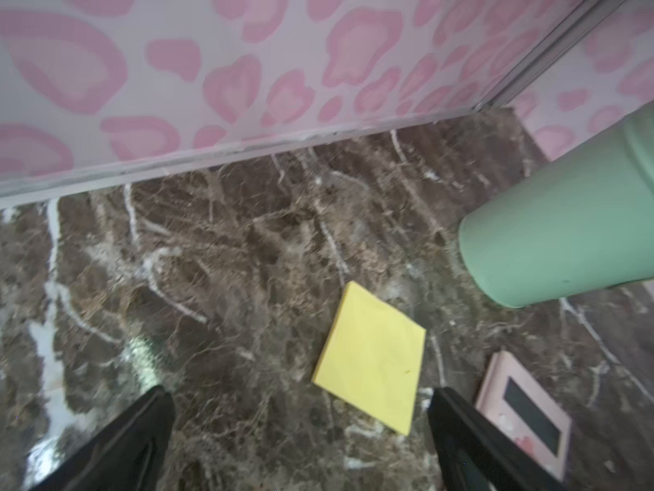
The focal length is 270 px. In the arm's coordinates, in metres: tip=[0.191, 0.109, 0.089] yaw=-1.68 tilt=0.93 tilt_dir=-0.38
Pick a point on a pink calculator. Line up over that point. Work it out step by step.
Pink calculator: pixel (518, 406)
Where the gripper would land: (253, 388)
Gap right in the image ≈ 0.211 m
Gap up in the image ≈ -0.016 m
Image right, in the arm's axes = (cos(yaw), sin(yaw)) = (cos(-1.68), sin(-1.68)) = (-0.109, -0.994)
Image up, in the arm's axes = (-sin(yaw), cos(yaw)) = (0.994, -0.109)
Move = gap right × image right + gap up × image up = 0.211 × (-0.109, -0.994) + (-0.016) × (0.994, -0.109) = (-0.039, -0.208) m
Goal = tip + move = (0.191, 0.109) + (-0.039, -0.208) = (0.152, -0.099) m
Distance to move = √((-0.039)² + (-0.208)²) = 0.212 m
Lined up already (within 0.02 m)? 0.212 ≥ 0.02, so no
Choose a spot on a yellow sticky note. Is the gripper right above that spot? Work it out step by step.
Yellow sticky note: pixel (368, 367)
Where the gripper would land: (253, 388)
Gap right in the image ≈ 0.081 m
Gap up in the image ≈ 0.011 m
Image right, in the arm's axes = (cos(yaw), sin(yaw)) = (cos(-1.68), sin(-1.68)) = (-0.109, -0.994)
Image up, in the arm's axes = (-sin(yaw), cos(yaw)) = (0.994, -0.109)
Move = gap right × image right + gap up × image up = 0.081 × (-0.109, -0.994) + 0.011 × (0.994, -0.109) = (0.002, -0.082) m
Goal = tip + move = (0.191, 0.109) + (0.002, -0.082) = (0.193, 0.027) m
Distance to move = √(0.002² + (-0.082)²) = 0.082 m
Lined up (within 0.02 m)? 0.082 ≥ 0.02, so no
